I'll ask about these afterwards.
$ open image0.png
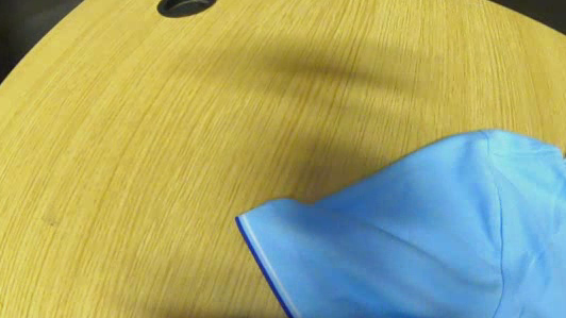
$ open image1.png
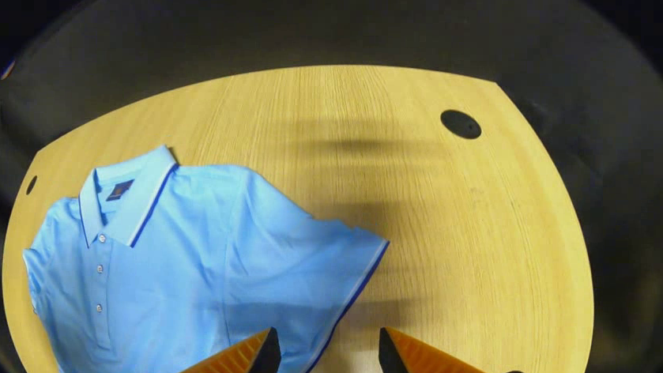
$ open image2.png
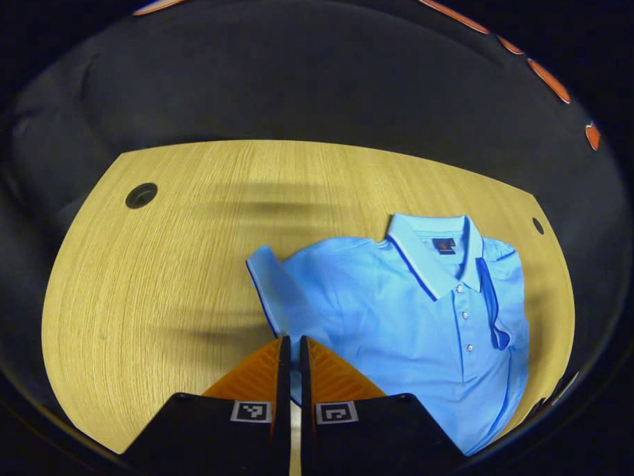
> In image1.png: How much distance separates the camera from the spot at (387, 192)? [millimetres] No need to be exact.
212
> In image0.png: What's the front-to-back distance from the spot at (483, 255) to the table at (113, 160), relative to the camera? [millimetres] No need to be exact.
40
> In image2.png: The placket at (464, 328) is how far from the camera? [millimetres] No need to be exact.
207
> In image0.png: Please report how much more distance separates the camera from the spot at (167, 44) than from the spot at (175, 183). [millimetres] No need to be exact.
57
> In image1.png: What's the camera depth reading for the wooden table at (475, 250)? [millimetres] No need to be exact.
182
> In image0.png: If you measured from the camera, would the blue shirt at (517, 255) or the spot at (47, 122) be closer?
blue shirt at (517, 255)
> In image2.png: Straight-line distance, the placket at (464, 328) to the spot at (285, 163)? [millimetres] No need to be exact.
361
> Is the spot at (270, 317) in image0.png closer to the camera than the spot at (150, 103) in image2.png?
Yes.
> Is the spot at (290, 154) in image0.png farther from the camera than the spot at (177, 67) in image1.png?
No.
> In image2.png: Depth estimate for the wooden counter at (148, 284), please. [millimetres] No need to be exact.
191
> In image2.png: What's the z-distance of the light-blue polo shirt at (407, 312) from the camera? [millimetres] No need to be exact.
213
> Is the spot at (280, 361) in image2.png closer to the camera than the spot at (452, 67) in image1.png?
Yes.
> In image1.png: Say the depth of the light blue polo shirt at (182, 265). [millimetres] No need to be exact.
165
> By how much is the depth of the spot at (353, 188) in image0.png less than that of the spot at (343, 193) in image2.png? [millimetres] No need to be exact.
122
